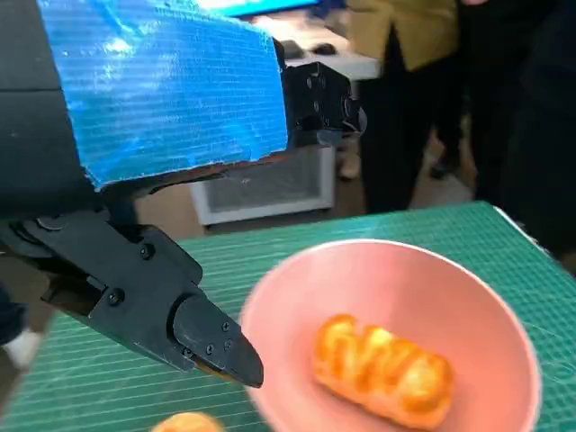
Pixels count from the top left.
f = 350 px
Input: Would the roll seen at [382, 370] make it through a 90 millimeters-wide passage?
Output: yes
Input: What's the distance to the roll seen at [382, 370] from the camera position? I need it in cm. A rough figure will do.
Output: 26 centimeters
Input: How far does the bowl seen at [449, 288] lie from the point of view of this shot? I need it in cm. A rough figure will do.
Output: 30 centimeters
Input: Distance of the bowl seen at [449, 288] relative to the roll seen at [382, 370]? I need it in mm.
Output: 91 millimeters
